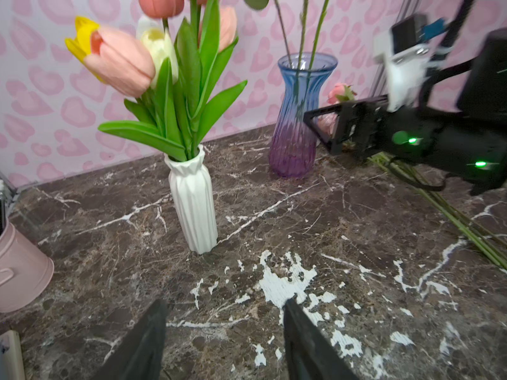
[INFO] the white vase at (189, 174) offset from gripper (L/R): left: 4.3 centimetres
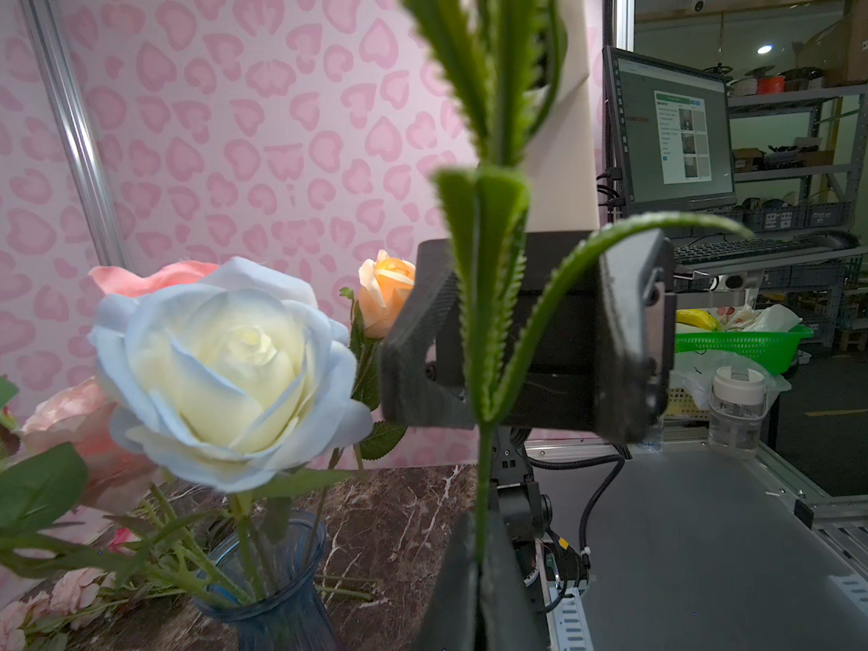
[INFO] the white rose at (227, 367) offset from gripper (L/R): left: 8.6 centimetres
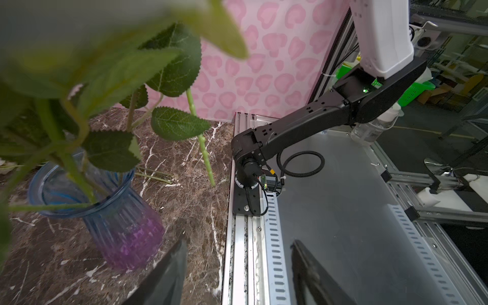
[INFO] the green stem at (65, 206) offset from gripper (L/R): left: 17.8 centimetres
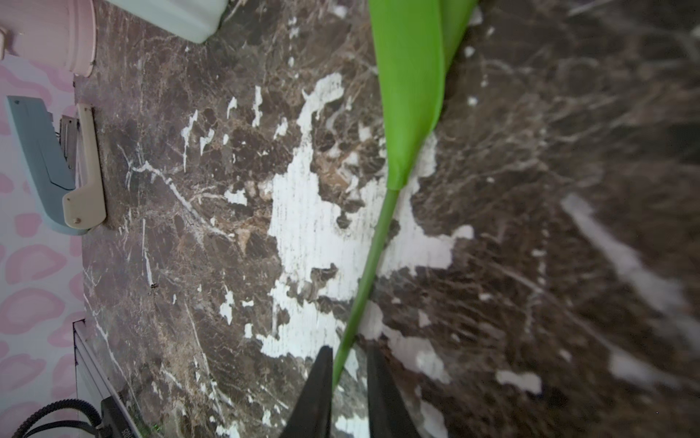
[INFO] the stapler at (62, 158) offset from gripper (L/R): left: 33.2 centimetres
